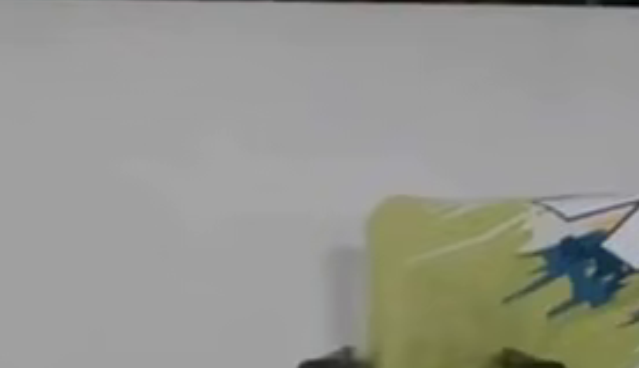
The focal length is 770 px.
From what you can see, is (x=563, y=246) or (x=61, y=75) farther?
(x=61, y=75)

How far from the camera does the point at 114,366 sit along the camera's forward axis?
0.799 feet

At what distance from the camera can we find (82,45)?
1.551 feet

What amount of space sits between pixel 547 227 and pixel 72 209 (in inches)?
7.45

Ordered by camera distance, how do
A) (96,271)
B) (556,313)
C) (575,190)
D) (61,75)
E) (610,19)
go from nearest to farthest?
(556,313) < (96,271) < (575,190) < (61,75) < (610,19)

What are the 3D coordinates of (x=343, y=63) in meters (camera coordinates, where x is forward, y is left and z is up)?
(0.452, -0.015, 0.071)

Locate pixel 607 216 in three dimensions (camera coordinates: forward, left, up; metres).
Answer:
(0.258, -0.100, -0.011)

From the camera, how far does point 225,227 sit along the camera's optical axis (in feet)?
1.01

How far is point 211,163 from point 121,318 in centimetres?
10.7

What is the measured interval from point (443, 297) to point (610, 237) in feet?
0.21

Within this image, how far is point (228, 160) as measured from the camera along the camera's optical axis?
0.35m

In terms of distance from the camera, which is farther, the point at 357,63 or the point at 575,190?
the point at 357,63

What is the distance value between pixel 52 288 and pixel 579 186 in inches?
8.83

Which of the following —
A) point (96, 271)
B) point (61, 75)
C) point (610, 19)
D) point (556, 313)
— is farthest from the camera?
point (610, 19)

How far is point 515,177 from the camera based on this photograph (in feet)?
1.13

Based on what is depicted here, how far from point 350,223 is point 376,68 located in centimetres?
16.2

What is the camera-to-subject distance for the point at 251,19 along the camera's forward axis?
0.51 m

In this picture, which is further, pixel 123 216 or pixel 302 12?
pixel 302 12

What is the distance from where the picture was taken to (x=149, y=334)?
0.839 ft

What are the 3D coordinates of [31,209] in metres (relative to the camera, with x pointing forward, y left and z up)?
(0.320, 0.116, -0.010)

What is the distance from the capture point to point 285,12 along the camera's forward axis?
527 millimetres

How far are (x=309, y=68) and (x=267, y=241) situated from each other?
17.2 centimetres

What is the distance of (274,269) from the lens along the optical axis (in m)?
0.28
